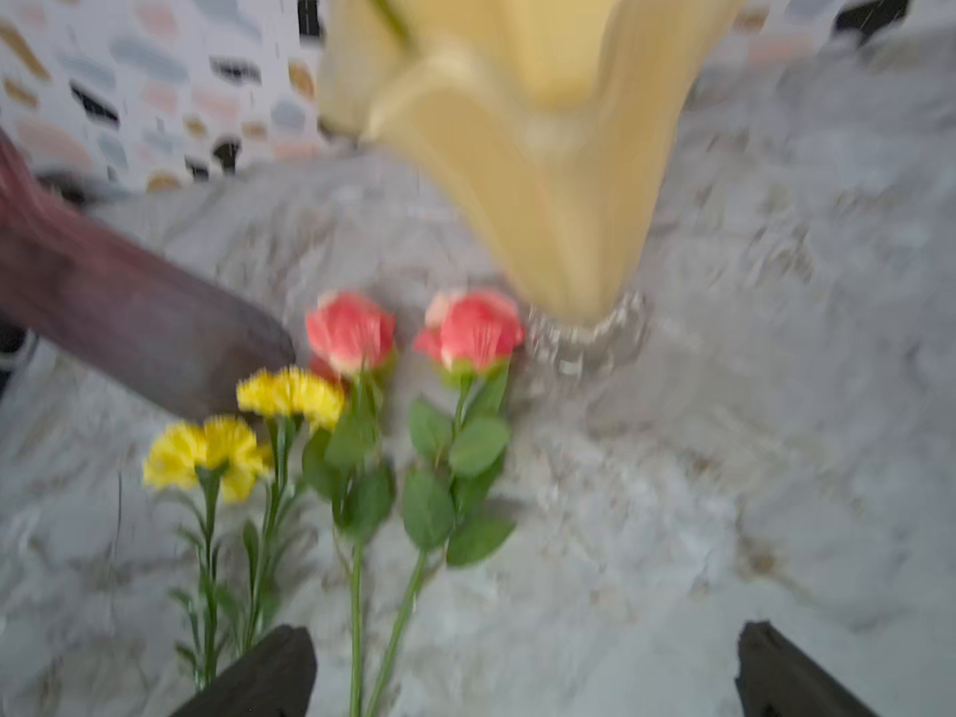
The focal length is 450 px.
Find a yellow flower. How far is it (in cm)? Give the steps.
Location: (291, 391)
Opposite edges: (240, 382), (343, 406)
Span in the image = sqrt((343 - 240)^2 + (406 - 382)^2) = 106 px
Real span ≈ 7.2 cm
Distance from the camera = focal length * real span / span in the image = 450 * 7.2 / 106 = 30.6 cm
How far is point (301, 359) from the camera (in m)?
0.39
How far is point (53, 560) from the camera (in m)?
0.37
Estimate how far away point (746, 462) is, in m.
0.28
